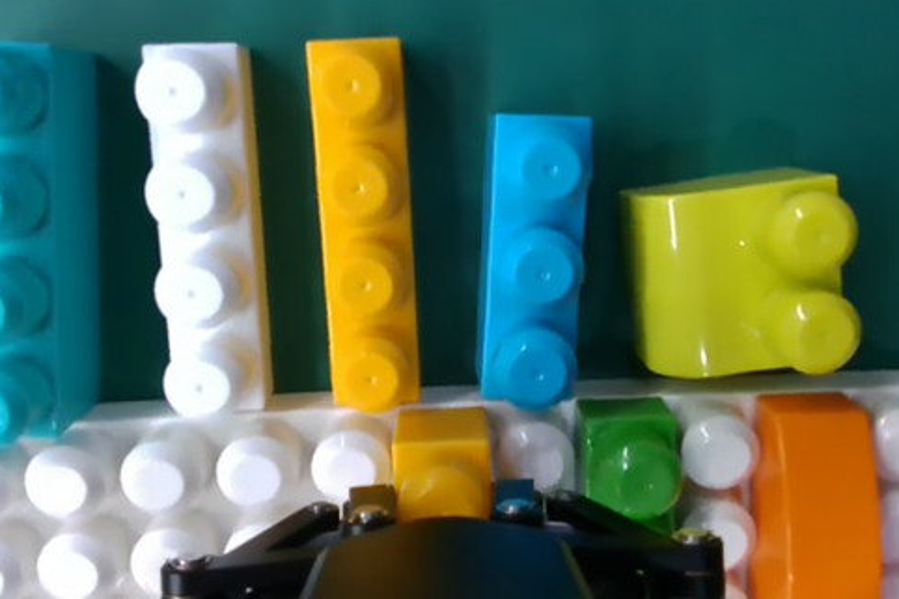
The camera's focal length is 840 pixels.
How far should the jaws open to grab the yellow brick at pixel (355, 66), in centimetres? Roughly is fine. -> Roughly 3 cm.
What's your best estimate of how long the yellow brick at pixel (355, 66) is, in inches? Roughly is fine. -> I make the yellow brick at pixel (355, 66) about 5 in.
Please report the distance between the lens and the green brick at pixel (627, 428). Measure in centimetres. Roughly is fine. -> The depth is 29 cm.
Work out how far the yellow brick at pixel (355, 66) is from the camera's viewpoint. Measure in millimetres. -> I'd say 265 mm.
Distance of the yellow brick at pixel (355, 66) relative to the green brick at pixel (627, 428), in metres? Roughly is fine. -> It comes to 0.15 m.
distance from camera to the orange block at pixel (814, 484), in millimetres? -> 281 mm or so.
